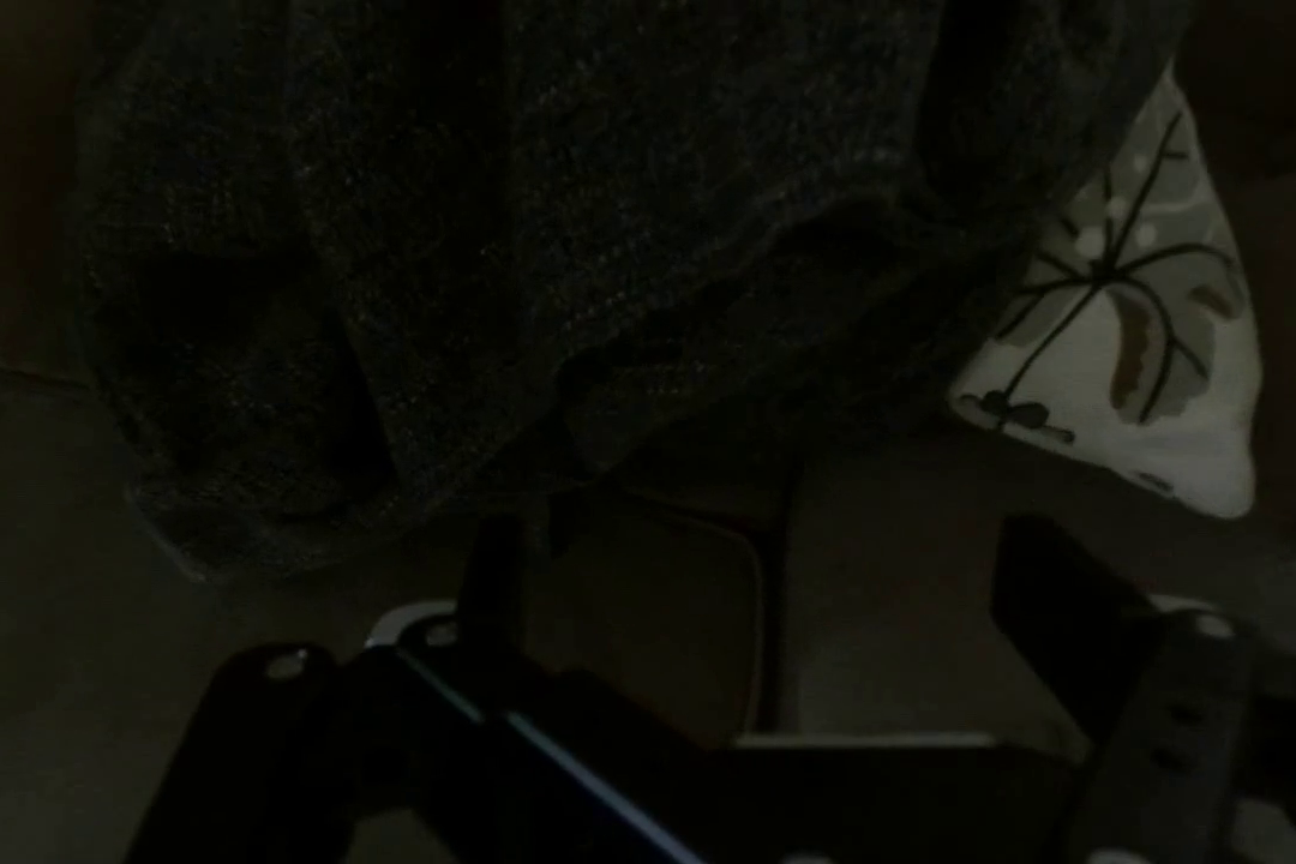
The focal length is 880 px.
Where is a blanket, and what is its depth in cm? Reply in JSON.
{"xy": [569, 205], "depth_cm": 24.3}
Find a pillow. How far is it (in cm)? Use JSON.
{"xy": [1140, 323], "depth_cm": 28.8}
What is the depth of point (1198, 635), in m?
0.115
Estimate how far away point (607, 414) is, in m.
0.310
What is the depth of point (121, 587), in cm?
40.7
